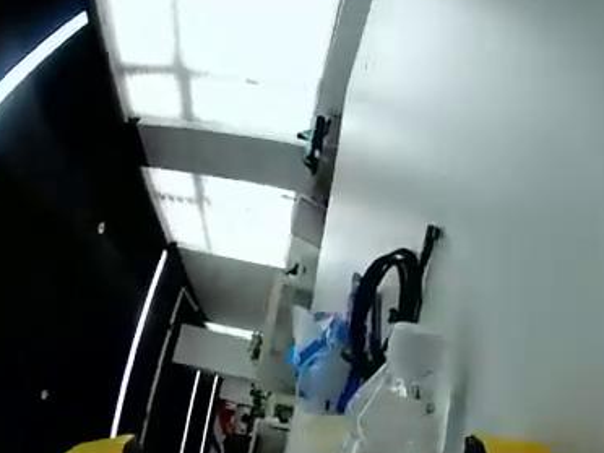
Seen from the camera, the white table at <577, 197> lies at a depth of 11cm.
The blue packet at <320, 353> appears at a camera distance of 38cm.
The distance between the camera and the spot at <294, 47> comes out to 245cm.
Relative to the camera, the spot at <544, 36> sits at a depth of 14cm.
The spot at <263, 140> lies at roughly 323cm from the camera.
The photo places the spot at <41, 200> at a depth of 260cm.
